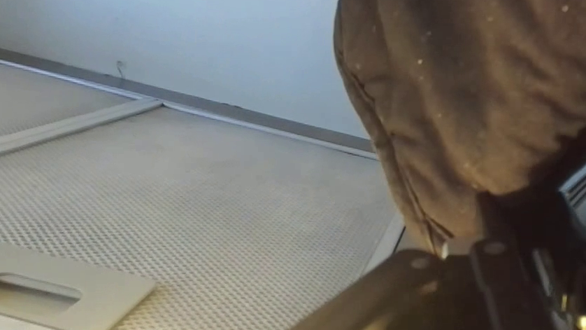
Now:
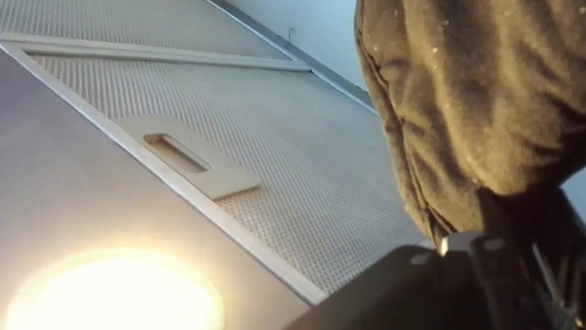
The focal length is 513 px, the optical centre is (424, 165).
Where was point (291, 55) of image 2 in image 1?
[132, 94]
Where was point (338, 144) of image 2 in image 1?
[230, 186]
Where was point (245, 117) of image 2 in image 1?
[101, 200]
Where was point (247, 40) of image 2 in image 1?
[68, 94]
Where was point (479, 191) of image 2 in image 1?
moved
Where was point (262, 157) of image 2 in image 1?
[143, 246]
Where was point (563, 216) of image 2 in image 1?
on the gripper
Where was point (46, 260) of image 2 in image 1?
out of view
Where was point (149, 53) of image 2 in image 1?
out of view
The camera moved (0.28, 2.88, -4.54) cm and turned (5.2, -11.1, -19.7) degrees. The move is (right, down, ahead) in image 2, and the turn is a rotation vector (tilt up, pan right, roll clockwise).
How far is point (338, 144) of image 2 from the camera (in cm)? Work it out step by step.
Match in image 1: (230, 186)
Lens distortion: small
Corrected for the turn = (230, 186) rotated by (-5.2, 11.1, 19.7) degrees = (331, 183)
Disparity in y = 183 − 144 = 39 px
Pixels from centre = 183 − 165 = 18 px
Depth = (focal length × move down − pixels from centre × move ahead) / disparity = (513 × 2.88 − 18 × (-4.54)) / 39 = (1477.44 − (-81.72)) / 39 = 1559.16 / 39 = 40.0 cm
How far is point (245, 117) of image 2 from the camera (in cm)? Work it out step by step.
Match in image 1: (101, 200)
Lens distortion: small
Corrected for the turn = (101, 200) rotated by (-5.2, 11.1, 19.7) degrees = (223, 156)
Disparity in y = 156 − 117 = 39 px
Pixels from centre = 156 − 165 = -9 px
Depth = (focal length × move down − pixels from centre × move ahead) / disparity = (513 × 2.88 − (-9) × (-4.54)) / 39 = (1477.44 − 40.86) / 39 = 1436.58 / 39 = 36.8 cm
